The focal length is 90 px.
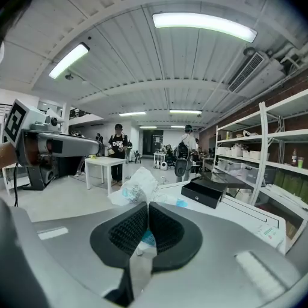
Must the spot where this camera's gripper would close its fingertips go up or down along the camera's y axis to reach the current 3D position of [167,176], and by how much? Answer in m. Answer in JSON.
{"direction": "down", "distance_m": 0.808}

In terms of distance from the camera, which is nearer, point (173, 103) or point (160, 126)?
point (173, 103)

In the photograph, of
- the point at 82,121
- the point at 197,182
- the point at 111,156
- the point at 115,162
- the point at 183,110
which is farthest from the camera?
the point at 82,121

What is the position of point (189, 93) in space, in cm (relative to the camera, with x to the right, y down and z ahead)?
(121.2, -199.5, 263.9)

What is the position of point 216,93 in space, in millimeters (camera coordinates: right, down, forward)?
(2021, -1940, 2319)

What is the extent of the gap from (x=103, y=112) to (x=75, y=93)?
2.08 meters

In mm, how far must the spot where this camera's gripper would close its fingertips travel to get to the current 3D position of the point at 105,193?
2160

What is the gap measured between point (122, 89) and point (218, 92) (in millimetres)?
2995

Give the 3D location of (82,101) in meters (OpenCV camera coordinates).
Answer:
(-2.797, -2.103, 2.688)

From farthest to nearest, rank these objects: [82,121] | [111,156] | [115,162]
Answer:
[82,121] > [111,156] > [115,162]

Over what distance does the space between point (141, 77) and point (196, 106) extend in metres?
2.62

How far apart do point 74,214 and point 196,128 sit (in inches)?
277.98

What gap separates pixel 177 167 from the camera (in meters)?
2.35

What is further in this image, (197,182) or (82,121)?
(82,121)

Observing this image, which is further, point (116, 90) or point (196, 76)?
point (116, 90)

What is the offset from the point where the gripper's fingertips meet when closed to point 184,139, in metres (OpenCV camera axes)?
(0.797, -0.434, 2.173)

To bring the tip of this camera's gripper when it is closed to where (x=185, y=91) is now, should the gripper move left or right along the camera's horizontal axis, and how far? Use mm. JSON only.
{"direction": "right", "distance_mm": 1039}

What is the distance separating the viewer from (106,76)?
179.6cm

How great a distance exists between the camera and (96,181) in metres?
2.33

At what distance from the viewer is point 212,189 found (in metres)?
0.53

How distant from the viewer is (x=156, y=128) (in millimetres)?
5555

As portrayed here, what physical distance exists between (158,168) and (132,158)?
198.6 centimetres

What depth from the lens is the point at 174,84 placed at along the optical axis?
6.855ft

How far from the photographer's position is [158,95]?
2894 millimetres

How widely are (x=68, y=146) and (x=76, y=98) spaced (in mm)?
4341

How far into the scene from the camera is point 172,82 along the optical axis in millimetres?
2057

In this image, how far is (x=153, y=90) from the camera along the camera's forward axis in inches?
101.15
